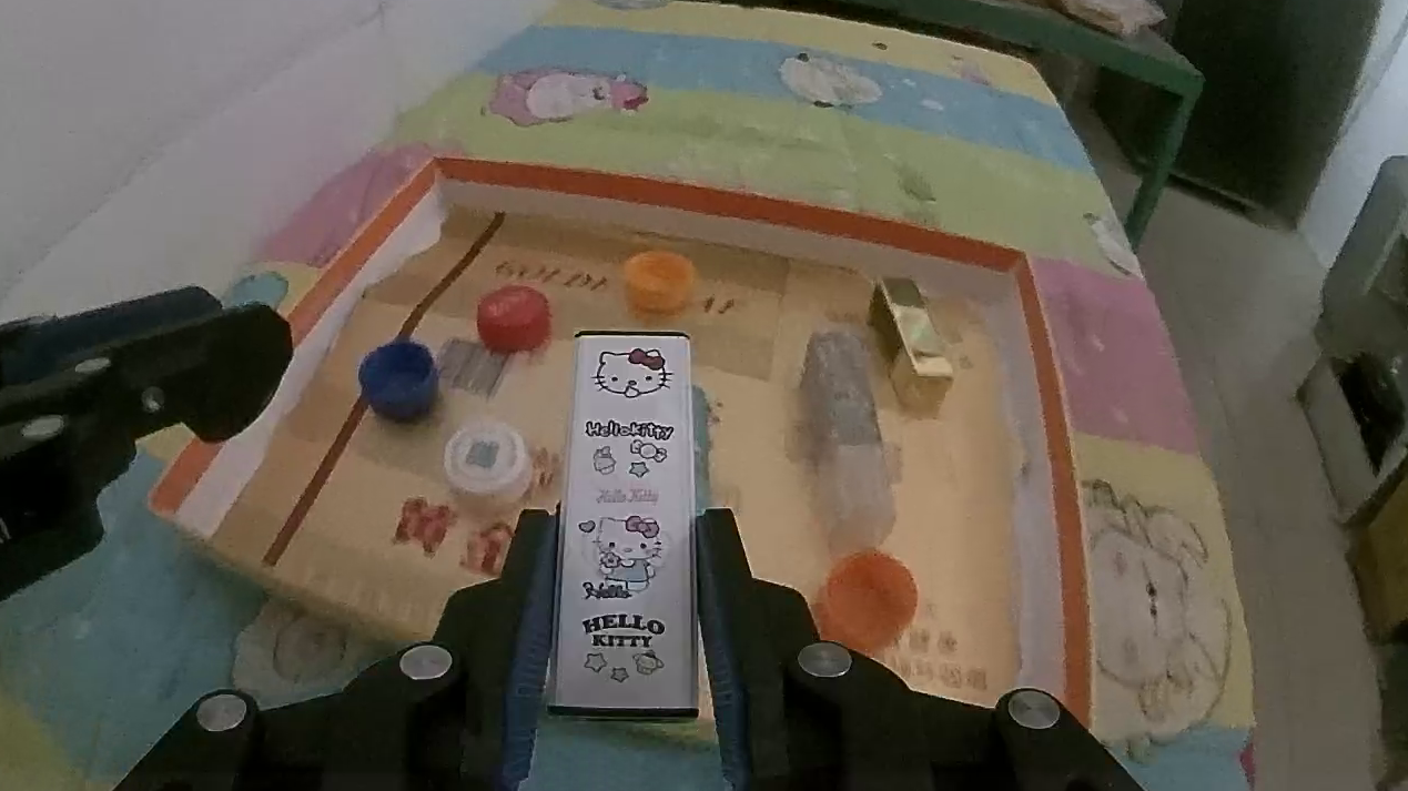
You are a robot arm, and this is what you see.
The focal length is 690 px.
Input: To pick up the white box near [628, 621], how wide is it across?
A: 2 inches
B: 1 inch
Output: B: 1 inch
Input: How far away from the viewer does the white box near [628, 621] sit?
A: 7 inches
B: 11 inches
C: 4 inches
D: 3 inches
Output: C: 4 inches
